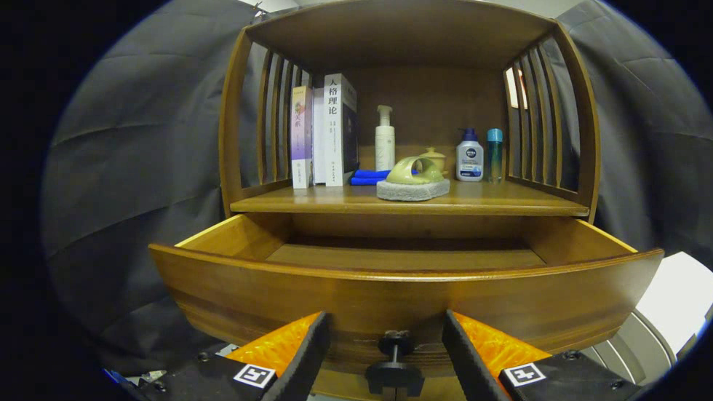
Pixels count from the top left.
Let me check the distance from the white-and-blue bottle seen at (470, 157) to the white pump bottle seen at (385, 140). (Unit: cm) Round it. Reply in plain English. approx 19 cm
How far off is the grey sponge seen at (415, 179) from whoever took this picture, in cm? Round it. Reply in plain English. Maybe 29 cm.
Can you measure point (218, 92) to the grey sponge seen at (415, 179), in cm? Round it. Reply in plain English. 100 cm or so.
